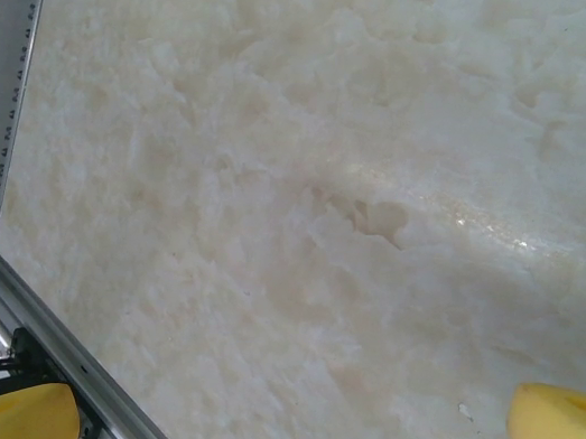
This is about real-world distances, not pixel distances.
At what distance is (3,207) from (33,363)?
0.718ft

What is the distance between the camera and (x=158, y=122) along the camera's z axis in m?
0.421

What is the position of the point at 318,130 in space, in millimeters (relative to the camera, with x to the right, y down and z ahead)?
(19, -64, 323)

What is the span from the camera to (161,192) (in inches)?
16.41

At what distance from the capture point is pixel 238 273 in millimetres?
363

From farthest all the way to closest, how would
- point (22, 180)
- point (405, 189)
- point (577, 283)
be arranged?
point (22, 180)
point (405, 189)
point (577, 283)

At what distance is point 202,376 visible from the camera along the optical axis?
384 mm

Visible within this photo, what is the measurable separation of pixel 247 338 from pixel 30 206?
377 mm

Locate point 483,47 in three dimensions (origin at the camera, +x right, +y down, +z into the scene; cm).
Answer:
(11.1, -10.1, 26.2)

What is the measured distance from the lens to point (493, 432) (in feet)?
0.825

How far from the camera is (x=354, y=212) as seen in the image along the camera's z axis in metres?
0.305

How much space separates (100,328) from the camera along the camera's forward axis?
0.470m

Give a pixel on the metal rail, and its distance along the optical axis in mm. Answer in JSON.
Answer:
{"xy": [56, 342], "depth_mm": 526}

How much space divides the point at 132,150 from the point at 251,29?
173 millimetres

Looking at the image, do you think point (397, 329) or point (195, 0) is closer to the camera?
point (397, 329)

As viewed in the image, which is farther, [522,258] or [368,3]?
[368,3]

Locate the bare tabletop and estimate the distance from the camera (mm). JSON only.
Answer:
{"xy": [290, 437], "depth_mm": 330}

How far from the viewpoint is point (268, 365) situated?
1.128 ft

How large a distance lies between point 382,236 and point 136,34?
0.327 meters
